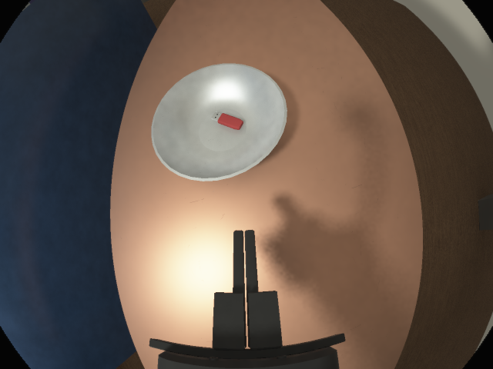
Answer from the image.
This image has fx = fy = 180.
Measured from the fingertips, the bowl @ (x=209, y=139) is 0.149 m away.
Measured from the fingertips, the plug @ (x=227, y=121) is 0.157 m away.
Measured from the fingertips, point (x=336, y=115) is 0.217 m away.
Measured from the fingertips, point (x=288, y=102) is 0.200 m away.
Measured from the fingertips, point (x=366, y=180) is 0.187 m away.
